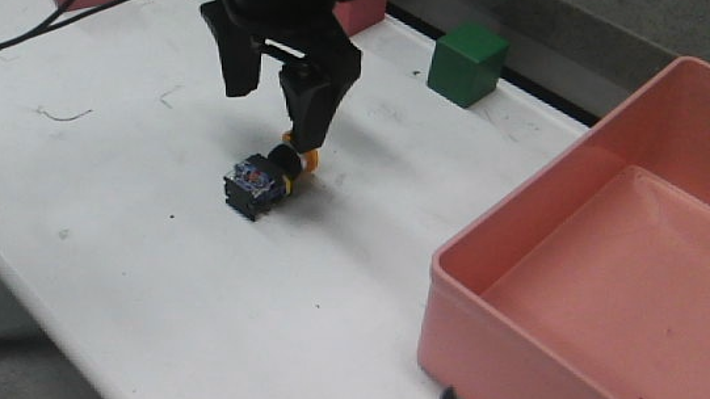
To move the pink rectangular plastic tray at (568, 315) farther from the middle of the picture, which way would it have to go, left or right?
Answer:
Right.
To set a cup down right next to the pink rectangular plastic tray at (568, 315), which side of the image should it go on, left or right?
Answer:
Right.
